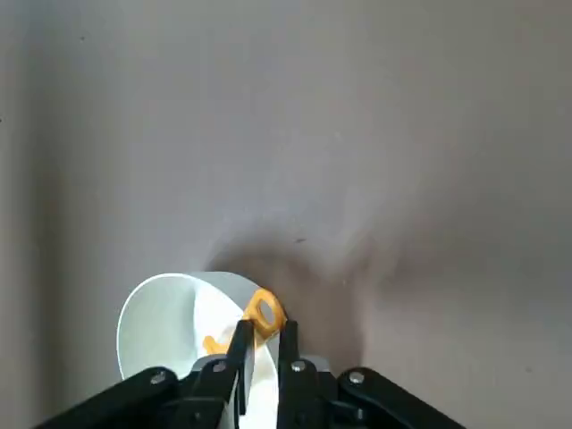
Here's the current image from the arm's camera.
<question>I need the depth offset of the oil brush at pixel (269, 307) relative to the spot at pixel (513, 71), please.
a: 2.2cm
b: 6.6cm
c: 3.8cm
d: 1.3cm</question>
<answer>c</answer>
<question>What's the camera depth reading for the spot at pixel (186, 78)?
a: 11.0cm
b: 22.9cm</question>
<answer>b</answer>
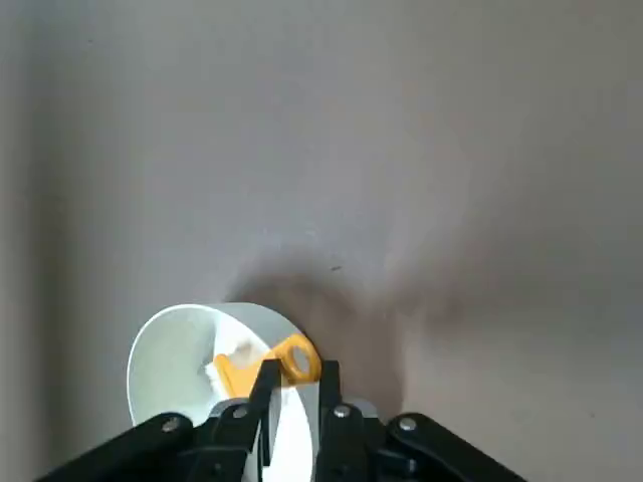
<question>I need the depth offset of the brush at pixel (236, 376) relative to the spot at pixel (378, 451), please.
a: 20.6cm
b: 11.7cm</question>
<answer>b</answer>
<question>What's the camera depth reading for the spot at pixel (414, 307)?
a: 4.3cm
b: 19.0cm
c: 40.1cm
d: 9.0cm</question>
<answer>b</answer>
